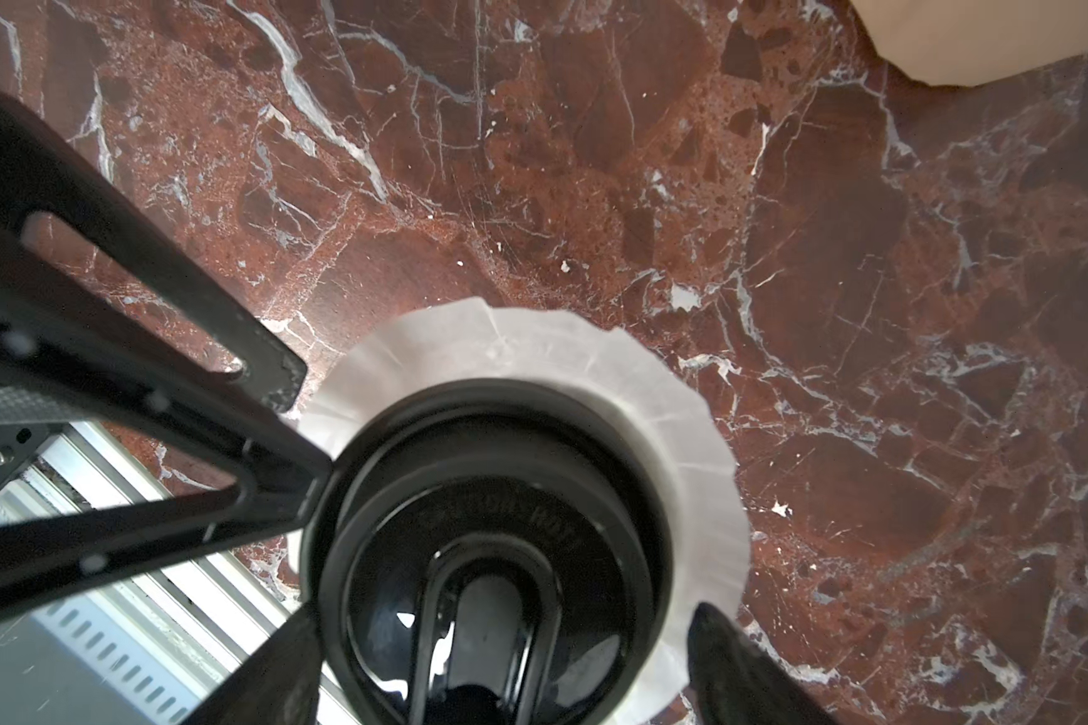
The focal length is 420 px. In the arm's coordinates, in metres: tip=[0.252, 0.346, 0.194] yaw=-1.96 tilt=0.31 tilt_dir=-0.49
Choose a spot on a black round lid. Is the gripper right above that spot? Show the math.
Black round lid: pixel (494, 588)
Spot straight below the gripper: (506, 619)
Error right in the picture ≈ -0.004 m
Error up in the picture ≈ 0.011 m
Picture right, in the arm's axes = (cos(yaw), sin(yaw)) = (cos(-1.96), sin(-1.96)) = (-0.379, -0.925)
Picture up, in the arm's axes = (-sin(yaw), cos(yaw)) = (0.925, -0.379)
Move = error right × picture right + error up × picture up = -0.004 × (-0.379, -0.925) + 0.011 × (0.925, -0.379) = (0.012, 0.000) m
Goal = tip + move = (0.252, 0.346) + (0.012, 0.000) = (0.264, 0.346) m
Length of the move = √(0.012² + 0.000²) = 0.012 m
Lined up (within 0.02 m)? 0.012 < 0.02, so yes
